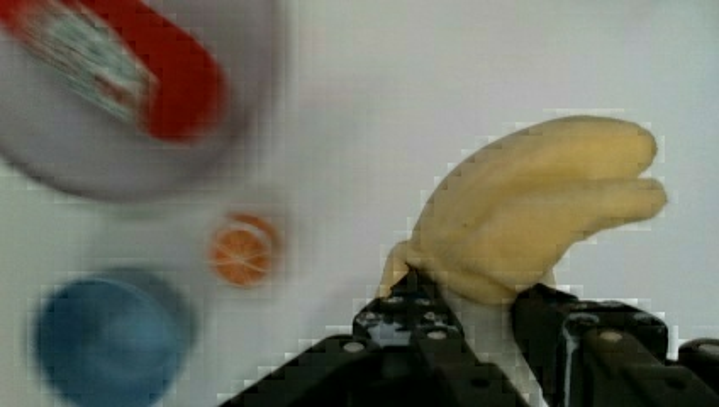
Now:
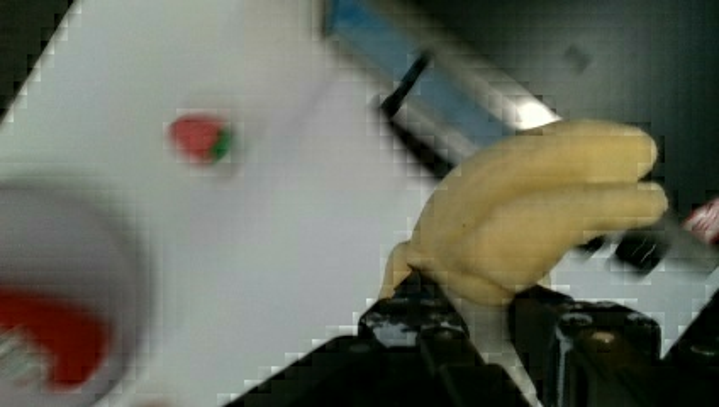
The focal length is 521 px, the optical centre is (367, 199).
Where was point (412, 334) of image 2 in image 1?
on the gripper
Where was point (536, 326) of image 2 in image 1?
on the gripper
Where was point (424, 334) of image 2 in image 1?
on the gripper
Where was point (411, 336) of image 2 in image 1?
on the gripper
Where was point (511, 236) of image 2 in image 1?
moved
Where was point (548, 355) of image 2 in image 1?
on the gripper
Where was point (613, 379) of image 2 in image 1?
on the gripper
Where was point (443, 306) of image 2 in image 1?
on the gripper
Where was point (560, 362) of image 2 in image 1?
on the gripper
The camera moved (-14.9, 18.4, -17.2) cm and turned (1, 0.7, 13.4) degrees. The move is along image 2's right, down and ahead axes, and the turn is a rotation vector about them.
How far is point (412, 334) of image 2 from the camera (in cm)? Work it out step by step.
Match in image 1: it moves with the camera, so can't triangulate
Depth ≈ 11.4 cm
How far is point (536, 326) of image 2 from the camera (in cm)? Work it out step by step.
Match in image 1: it moves with the camera, so can't triangulate
Depth ≈ 14.4 cm
